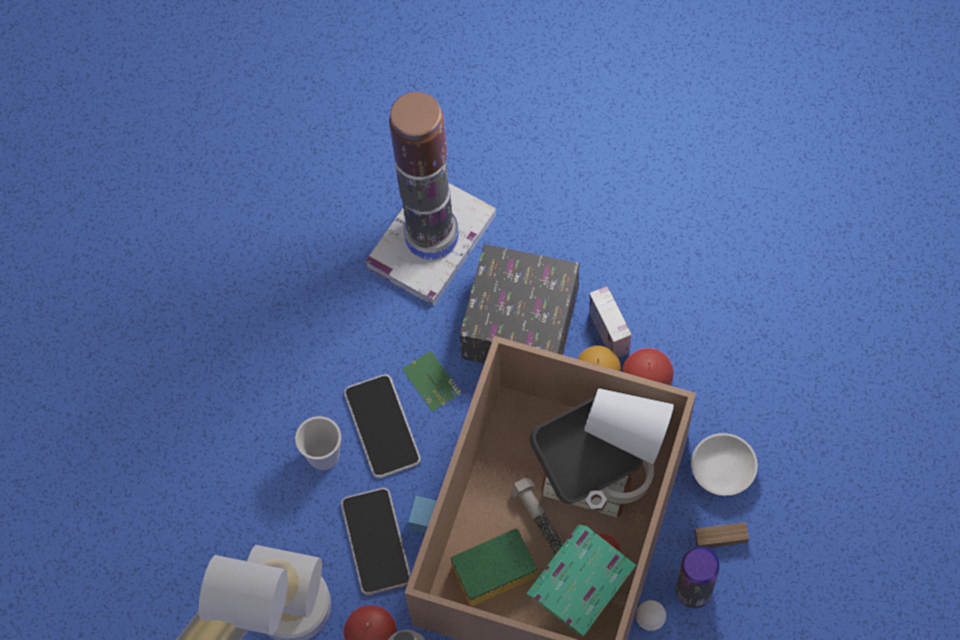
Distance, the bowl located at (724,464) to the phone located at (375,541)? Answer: 53 centimeters
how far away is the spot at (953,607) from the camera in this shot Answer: 273 centimeters
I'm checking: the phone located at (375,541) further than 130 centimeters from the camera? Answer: yes
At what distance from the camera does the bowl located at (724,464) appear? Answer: 283 centimeters
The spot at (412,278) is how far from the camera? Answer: 295 centimeters
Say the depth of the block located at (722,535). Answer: 277 centimeters
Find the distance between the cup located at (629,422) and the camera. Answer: 265 centimeters
